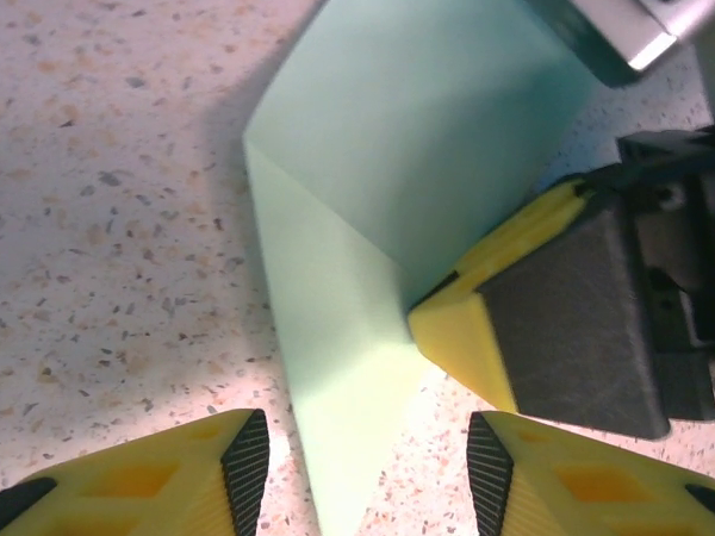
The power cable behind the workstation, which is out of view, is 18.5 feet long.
Prompt: In terms of depth, which comes first from the camera: pixel (434, 437) or pixel (30, 234)?
Response: Pixel (30, 234)

Prompt: Checking: how far is the table at (99, 156) from my camera right now?
Response: 11.9 centimeters

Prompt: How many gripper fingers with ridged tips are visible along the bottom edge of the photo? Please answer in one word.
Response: Two

Prompt: Which one is less deep in the scene, pixel (42, 453) or pixel (487, 203)?
Response: Pixel (42, 453)

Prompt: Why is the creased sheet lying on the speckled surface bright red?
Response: It is pale green, not red.

Prompt: Judging by depth only, is pixel (374, 378) nearer to the viewer than pixel (588, 390)? Answer yes or no.
Response: No

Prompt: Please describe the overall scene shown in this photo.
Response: A folded, pale green sheet-like item rests on a light speckled surface. A black and yellow mechanical object reaches in from the right, with a silver-grey part visible at the upper right. Two yellow gripper fingers with dark ridged tips extend into view along the bottom edge.

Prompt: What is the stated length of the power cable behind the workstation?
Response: 18.5 feet

